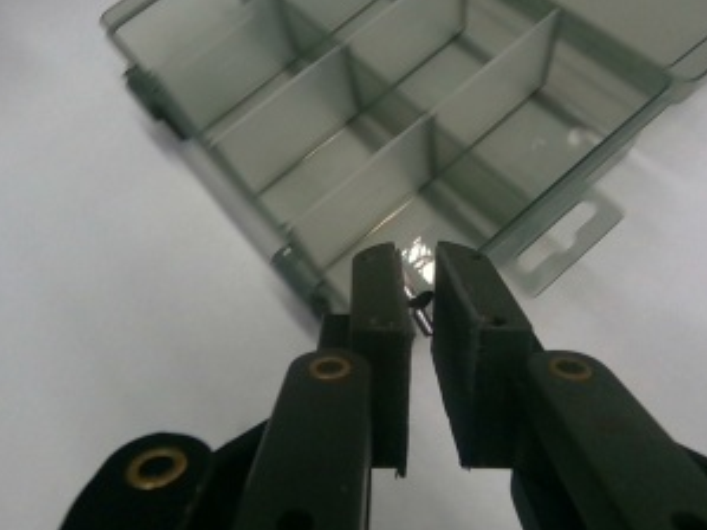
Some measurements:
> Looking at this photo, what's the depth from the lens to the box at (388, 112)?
About 20.3 centimetres.
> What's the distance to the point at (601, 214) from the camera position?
Looks like 15.9 centimetres.
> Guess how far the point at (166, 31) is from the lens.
Roughly 24.2 centimetres from the viewpoint.
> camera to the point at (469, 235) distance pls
20.0 centimetres, roughly.
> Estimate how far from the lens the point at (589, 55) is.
18.9 centimetres or so.
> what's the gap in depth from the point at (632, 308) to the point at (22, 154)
Just about 8.6 centimetres.
